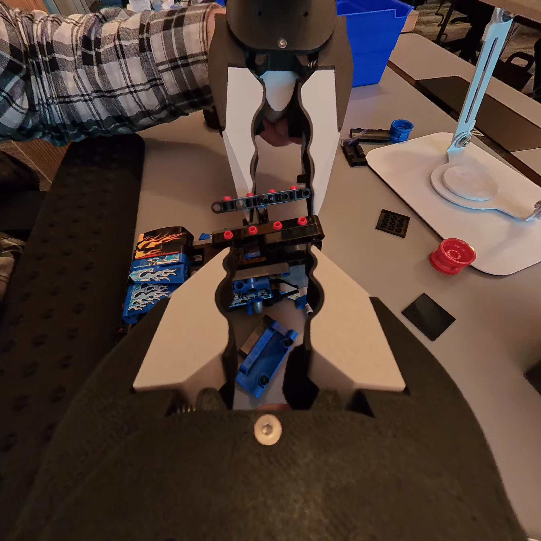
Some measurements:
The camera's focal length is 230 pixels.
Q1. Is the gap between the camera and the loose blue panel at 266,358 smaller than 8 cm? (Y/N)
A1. N.

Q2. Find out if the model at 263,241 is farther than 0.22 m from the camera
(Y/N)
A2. N.

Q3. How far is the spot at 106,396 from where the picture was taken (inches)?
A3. It's about 2.3 in away.

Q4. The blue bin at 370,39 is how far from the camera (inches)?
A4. It's 15.1 in away.

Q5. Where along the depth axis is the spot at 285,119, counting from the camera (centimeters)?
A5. About 20.4 cm.

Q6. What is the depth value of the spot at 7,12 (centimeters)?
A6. 21.6 cm from the camera.

